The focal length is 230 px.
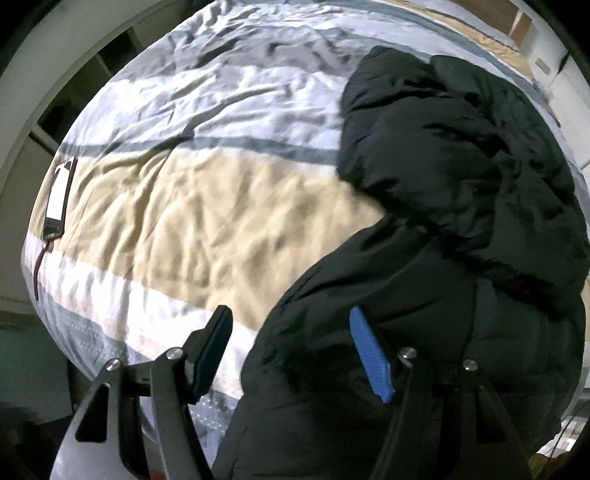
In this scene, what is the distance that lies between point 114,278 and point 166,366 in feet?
0.794

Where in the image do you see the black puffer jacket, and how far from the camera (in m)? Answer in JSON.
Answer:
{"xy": [443, 207], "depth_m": 0.150}

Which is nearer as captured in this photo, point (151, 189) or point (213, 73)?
point (151, 189)

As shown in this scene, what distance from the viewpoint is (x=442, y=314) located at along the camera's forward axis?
0.445 feet

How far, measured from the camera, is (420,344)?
0.422ft

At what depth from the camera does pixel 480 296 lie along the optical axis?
0.142m

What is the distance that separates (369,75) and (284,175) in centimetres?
16.3

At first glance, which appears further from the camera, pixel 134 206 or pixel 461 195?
pixel 134 206

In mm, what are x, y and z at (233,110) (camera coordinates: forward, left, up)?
(272, 84, 196)

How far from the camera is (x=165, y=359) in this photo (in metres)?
0.066

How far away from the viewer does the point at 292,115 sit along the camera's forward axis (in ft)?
0.867

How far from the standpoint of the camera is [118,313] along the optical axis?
0.211m

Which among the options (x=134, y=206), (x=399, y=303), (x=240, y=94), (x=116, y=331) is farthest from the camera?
(x=240, y=94)

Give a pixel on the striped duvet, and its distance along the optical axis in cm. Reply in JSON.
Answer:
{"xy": [192, 207], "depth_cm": 24.2}

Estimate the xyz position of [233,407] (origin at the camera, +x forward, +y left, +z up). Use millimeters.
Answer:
(187, 61, -164)

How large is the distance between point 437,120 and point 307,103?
0.187 metres

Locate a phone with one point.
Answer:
(57, 199)

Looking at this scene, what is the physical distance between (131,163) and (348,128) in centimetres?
30.5

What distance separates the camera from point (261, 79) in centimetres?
28.9

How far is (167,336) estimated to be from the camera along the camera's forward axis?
0.674ft
